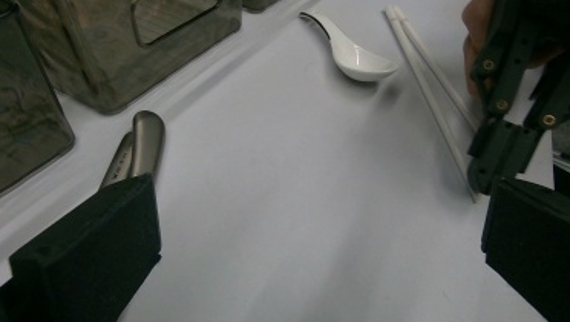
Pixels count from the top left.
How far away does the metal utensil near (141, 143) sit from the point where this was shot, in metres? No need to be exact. Along the camera's viewing axis, the metal utensil near (141, 143) is 0.19 m out.
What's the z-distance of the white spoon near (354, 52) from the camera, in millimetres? In camera coordinates, the white spoon near (354, 52) has a depth of 271 mm.
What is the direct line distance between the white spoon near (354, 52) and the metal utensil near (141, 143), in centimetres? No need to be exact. As the crow flies, the white spoon near (354, 52) to the metal utensil near (141, 143) is 18 cm.
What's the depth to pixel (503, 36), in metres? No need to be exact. In camera coordinates, pixel (503, 36) has a depth of 0.17 m.
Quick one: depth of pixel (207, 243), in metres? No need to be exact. The distance between the lens and pixel (207, 243) is 0.16 m.
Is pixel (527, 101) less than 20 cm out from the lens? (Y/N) N
